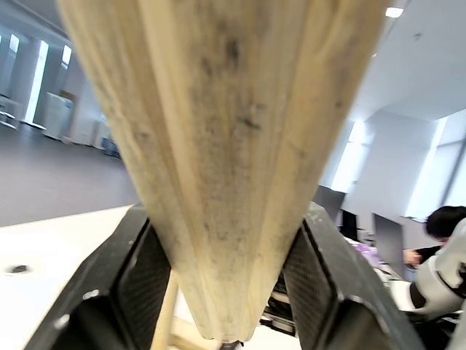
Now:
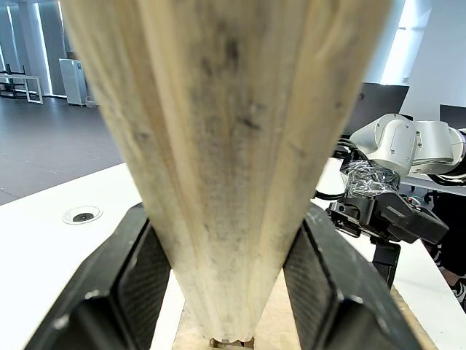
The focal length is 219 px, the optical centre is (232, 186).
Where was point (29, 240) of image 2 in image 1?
out of view
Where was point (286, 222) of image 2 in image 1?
on the gripper
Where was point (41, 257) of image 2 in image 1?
out of view
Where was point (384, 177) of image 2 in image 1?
hidden
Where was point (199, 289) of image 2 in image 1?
on the gripper
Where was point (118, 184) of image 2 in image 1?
[67, 239]
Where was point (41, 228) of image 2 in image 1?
out of view
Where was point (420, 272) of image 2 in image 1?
out of view
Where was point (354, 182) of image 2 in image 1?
hidden
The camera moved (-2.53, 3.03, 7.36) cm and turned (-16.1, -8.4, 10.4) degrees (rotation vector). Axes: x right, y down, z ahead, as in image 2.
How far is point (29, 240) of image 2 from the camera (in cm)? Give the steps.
In image 1: out of view, so can't triangulate
Estimated depth ≈ 31.0 cm
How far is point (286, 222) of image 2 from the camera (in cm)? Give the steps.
In image 1: it moves with the camera, so can't triangulate
Estimated depth ≈ 6.1 cm
